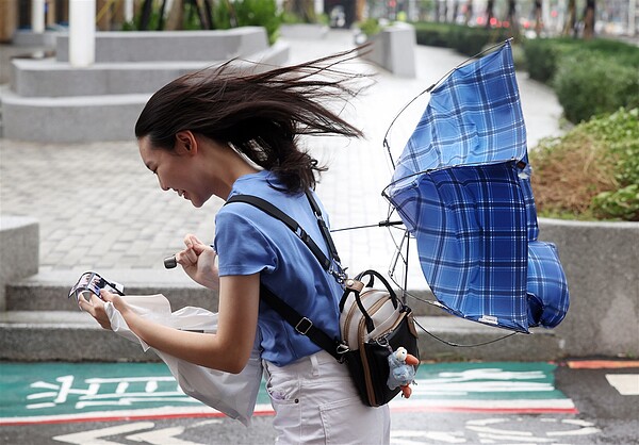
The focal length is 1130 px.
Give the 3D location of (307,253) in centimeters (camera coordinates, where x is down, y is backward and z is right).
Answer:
(8, -278, -3)

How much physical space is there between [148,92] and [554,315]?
13674mm

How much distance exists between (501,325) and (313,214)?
575mm

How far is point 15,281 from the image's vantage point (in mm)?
6902

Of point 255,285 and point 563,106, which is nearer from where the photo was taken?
point 255,285

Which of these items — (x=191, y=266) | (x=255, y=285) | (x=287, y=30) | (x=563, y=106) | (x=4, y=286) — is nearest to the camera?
(x=255, y=285)

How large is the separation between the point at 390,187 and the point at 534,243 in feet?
1.58

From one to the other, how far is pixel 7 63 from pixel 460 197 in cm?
2432

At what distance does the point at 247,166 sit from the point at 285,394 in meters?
0.59

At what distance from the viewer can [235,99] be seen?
287cm

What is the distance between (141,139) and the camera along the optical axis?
2.93 m

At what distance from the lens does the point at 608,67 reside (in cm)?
1655

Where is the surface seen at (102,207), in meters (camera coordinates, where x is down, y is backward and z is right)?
(-0.14, -10.07, -1.94)

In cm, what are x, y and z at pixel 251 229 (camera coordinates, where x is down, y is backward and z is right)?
(2, -267, -16)

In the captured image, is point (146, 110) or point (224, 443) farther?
point (224, 443)

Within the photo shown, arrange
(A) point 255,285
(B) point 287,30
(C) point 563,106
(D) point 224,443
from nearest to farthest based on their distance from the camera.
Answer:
1. (A) point 255,285
2. (D) point 224,443
3. (C) point 563,106
4. (B) point 287,30

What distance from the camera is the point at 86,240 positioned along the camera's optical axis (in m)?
8.57

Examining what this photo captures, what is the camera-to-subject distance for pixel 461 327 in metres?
6.59

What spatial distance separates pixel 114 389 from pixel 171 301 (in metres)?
0.76

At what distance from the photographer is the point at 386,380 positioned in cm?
284

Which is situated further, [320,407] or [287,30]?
[287,30]

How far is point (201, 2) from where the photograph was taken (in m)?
23.4

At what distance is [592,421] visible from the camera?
18.5ft
